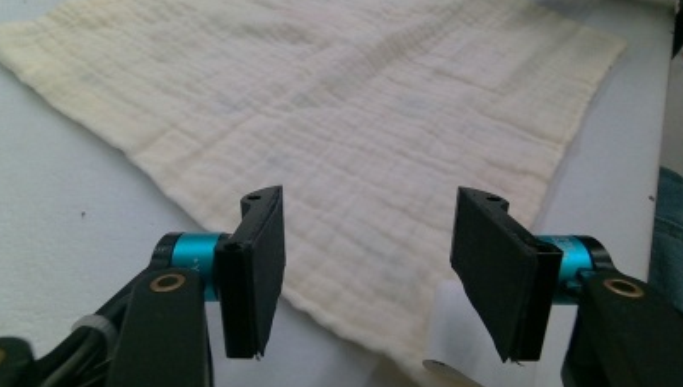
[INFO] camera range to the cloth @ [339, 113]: 19.6 centimetres
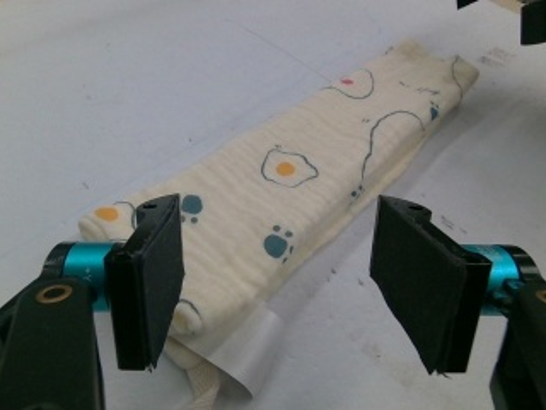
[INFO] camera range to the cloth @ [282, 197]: 17.6 centimetres
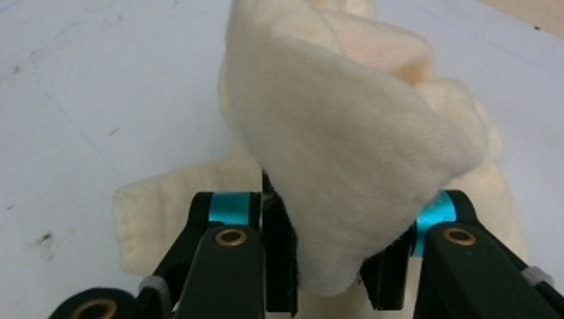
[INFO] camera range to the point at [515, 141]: 16.4 centimetres
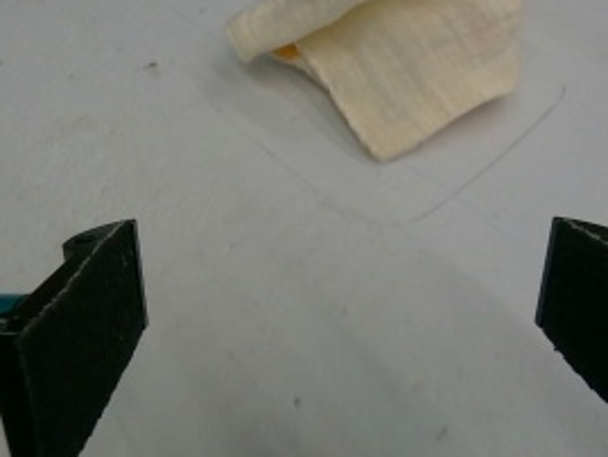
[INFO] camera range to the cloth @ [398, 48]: 22.0 centimetres
